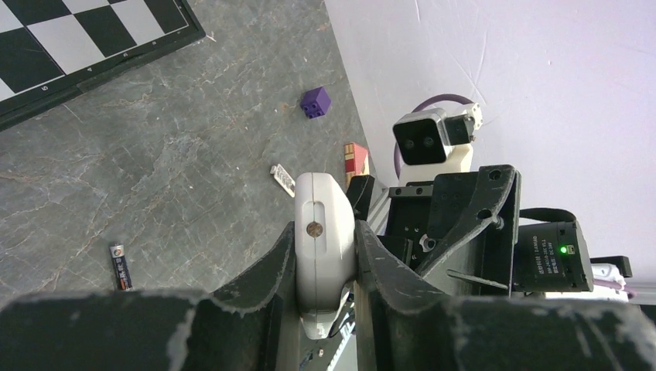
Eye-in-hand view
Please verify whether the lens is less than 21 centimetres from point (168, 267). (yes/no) No.
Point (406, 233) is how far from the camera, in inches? 10.7 inches.
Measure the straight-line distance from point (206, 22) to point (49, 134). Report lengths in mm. 225 millimetres.
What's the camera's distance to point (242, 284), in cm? 8.0 centimetres.
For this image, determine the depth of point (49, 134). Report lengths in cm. 25.1 centimetres.
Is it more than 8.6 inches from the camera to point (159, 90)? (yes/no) Yes.
